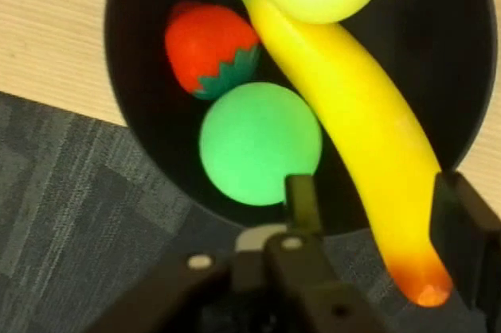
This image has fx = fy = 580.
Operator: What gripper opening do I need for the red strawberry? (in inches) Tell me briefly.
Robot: It's about 1.9 inches across.
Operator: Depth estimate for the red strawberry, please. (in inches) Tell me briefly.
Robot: The depth is 11.3 inches.
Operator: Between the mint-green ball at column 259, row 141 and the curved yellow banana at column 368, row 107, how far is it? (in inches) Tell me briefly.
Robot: Close to 2.2 inches.
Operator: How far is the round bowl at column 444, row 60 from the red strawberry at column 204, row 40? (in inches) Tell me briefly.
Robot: It comes to 4.6 inches.
